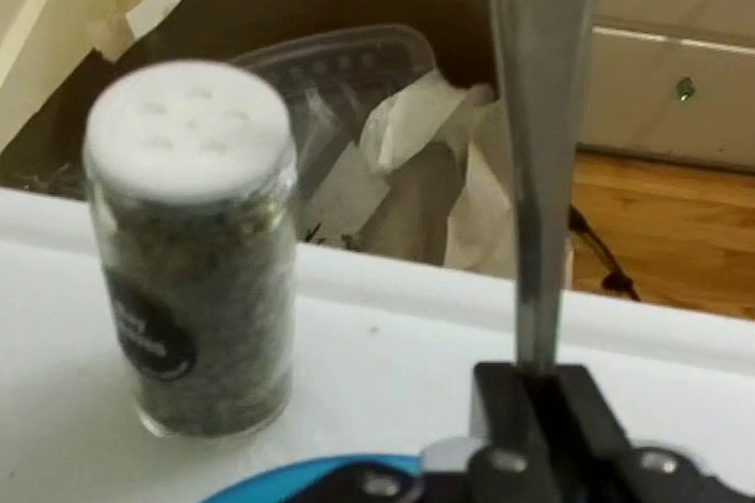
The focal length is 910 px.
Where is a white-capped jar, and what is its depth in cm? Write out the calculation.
Pixel: (187, 122)
Opposite edges: (102, 259), (294, 238)
Size in the image = sqrt((294 - 102)^2 + (259 - 238)^2) = 193 px
Actual size: about 4.0 cm
Distance from the camera = focal length * actual size / size in the image = 910 * 4.0 / 193 = 18.9 cm
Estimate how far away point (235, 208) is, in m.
0.172
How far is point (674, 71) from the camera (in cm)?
157.5
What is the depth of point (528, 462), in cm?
12.8
